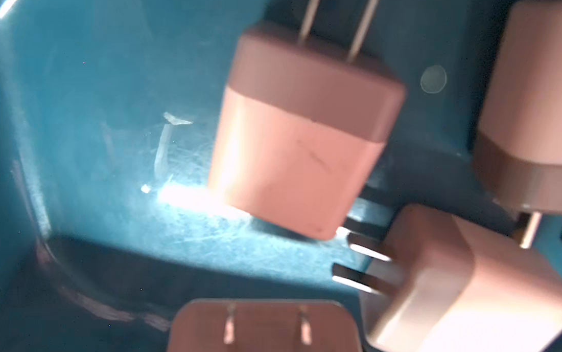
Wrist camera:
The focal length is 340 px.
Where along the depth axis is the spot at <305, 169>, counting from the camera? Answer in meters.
It's about 0.090 meters away.
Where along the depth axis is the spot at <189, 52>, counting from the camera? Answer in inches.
It's about 4.2 inches away.
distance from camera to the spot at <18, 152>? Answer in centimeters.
I'd say 12.9 centimeters.
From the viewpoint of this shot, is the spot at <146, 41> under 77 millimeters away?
no
